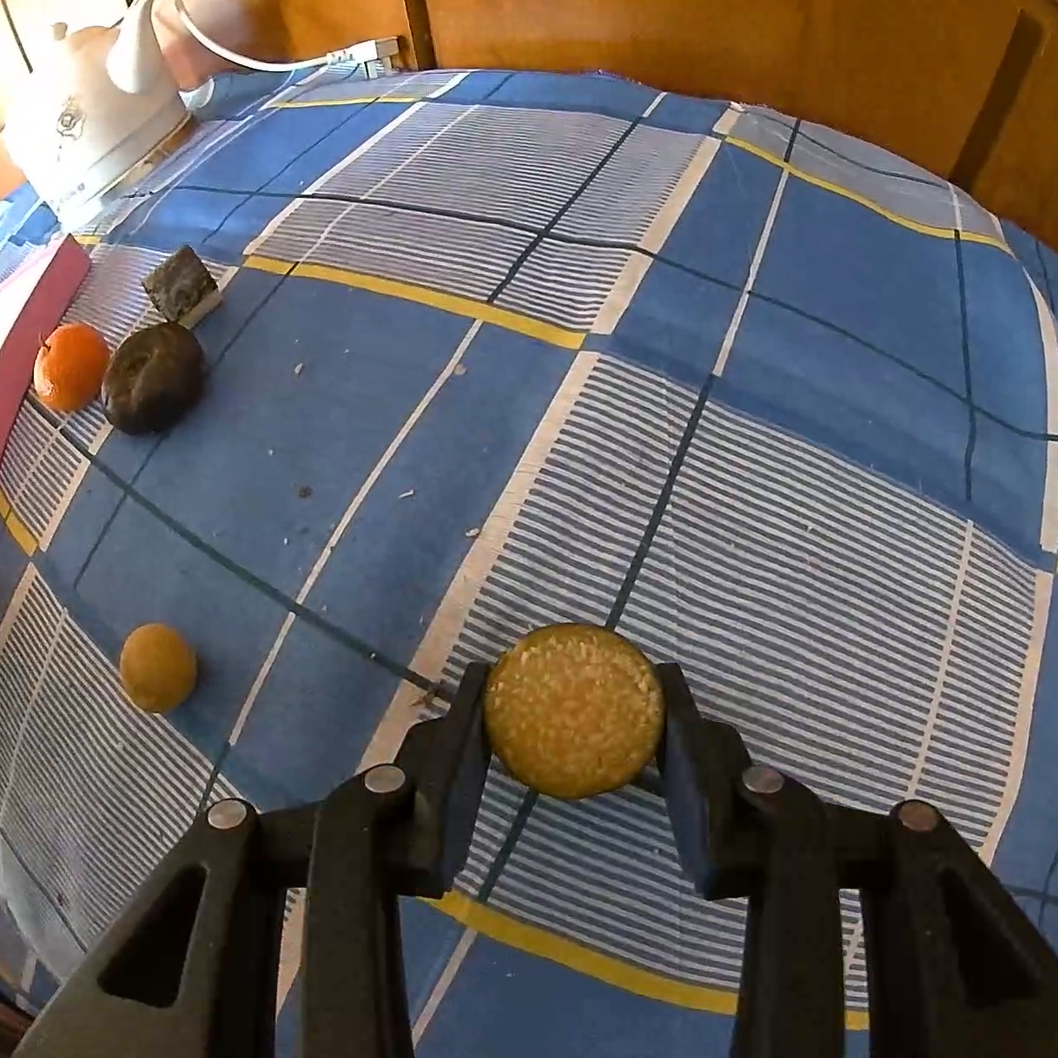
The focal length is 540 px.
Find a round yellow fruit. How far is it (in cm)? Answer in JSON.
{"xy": [575, 724], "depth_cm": 9.8}
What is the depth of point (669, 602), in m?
0.131
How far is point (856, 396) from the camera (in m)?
0.152
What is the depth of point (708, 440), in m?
0.147
